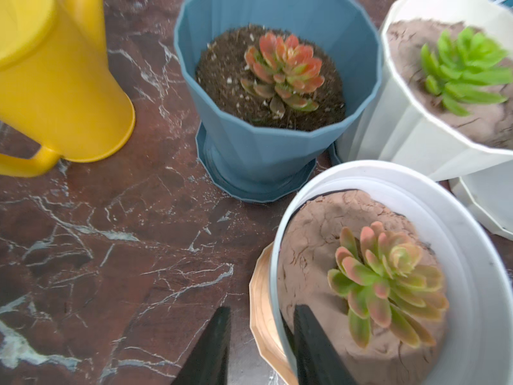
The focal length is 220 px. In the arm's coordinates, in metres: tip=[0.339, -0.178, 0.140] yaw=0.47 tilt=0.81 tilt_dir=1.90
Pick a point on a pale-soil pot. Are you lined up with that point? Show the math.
Pale-soil pot: pixel (474, 283)
Going straight down, the gripper lands at: (244, 289)
Gap right in the picture ≈ 0.124 m
Gap up in the picture ≈ 0.010 m
Picture right, in the arm's axes = (cos(yaw), sin(yaw)) = (cos(0.47), sin(0.47)) = (0.892, 0.453)
Picture up, in the arm's axes = (-sin(yaw), cos(yaw)) = (-0.453, 0.892)
Move = gap right × picture right + gap up × picture up = 0.124 × (0.892, 0.453) + 0.010 × (-0.453, 0.892) = (0.106, 0.065) m
Target = tip + move = (0.339, -0.178) + (0.106, 0.065) = (0.445, -0.113) m
Distance to move = √(0.106² + 0.065²) = 0.124 m
Lined up (within 0.02 m)? 0.124 ≥ 0.02, so no
